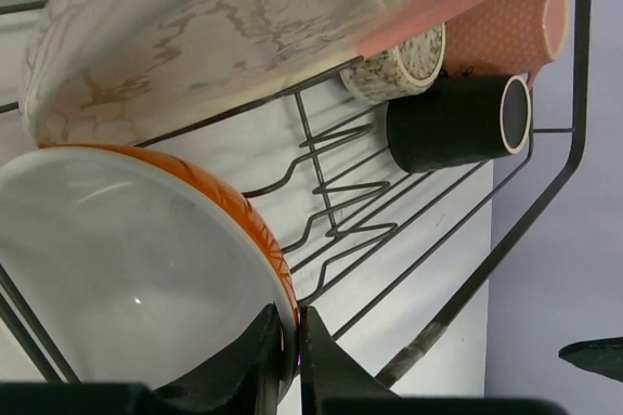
In real life, the dark cup is about 9.6 cm long.
The width across the dark cup works out to 5.7 cm.
The dark cup sits 26.9 cm from the camera.
